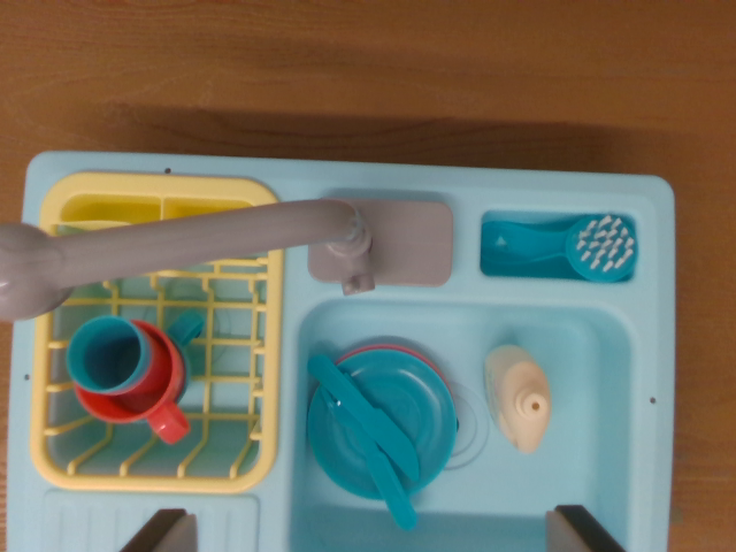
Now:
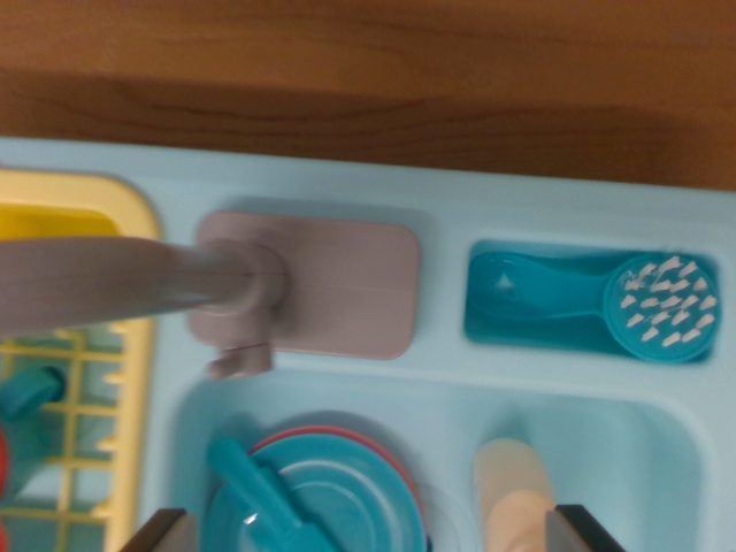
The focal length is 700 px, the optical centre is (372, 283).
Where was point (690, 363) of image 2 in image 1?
[620, 281]
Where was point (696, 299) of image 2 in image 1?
[621, 241]
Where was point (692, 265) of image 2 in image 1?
[618, 220]
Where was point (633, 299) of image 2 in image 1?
[584, 243]
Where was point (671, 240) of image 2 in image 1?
[606, 207]
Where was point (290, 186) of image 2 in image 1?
[366, 181]
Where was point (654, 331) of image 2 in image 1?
[597, 262]
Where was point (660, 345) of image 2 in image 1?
[601, 270]
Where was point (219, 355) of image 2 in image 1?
[344, 281]
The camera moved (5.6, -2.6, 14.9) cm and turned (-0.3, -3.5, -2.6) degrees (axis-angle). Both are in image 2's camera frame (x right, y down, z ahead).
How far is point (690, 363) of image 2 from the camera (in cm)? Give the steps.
Match in image 1: (620, 281)
Lens distortion: small
Without the rotation = (620, 281) rotated by (0.3, 3.5, 2.6) degrees = (669, 290)
Disparity in y = 290 - 363 = -73 px
Pixels from centre = 290 - 283 = 7 px
Depth = (focal length * move down - pixels from centre * move ahead) / disparity = (700 * (-2.6) - 7 * 14.9) / (-73) = (-1820 - 104.3) / (-73) = -1924.3 / (-73) = 26.4 cm
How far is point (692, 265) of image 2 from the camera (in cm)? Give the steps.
Match in image 1: (618, 220)
Lens distortion: small
Without the rotation = (618, 220) rotated by (0.3, 3.5, 2.6) degrees = (670, 227)
Disparity in y = 227 - 265 = -38 px
Pixels from centre = 227 - 283 = -56 px
Depth = (focal length * move down - pixels from centre * move ahead) / disparity = (700 * (-2.6) - (-56) * 14.9) / (-38) = (-1820 - (-834.4)) / (-38) = -985.6 / (-38) = 25.9 cm
